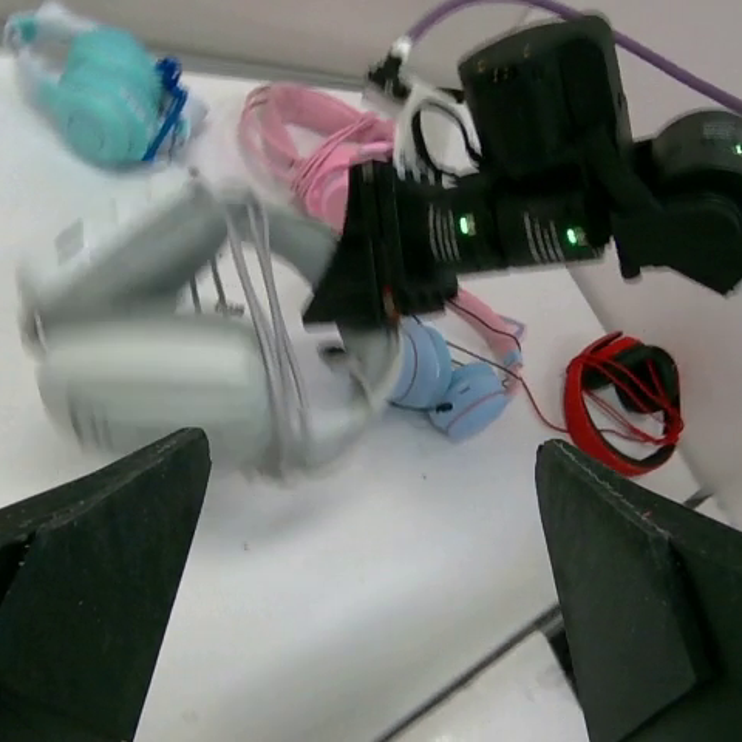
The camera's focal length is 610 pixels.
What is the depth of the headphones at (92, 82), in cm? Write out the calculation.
Real size ~ 10.8 cm
Endpoints: (50, 116), (141, 45)
Size in pixels = sqrt((141 - 50)**2 + (116 - 45)**2) = 115 px
Depth = focal length * real size / size in pixels = 610 * 10.8 / 115 = 57.3 cm
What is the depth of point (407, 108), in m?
0.36
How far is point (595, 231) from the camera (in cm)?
31.1
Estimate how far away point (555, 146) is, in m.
0.29
